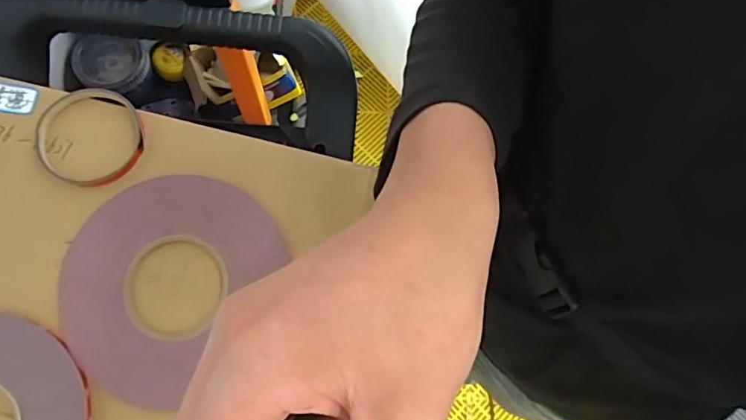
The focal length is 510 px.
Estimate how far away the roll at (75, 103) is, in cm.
45.0
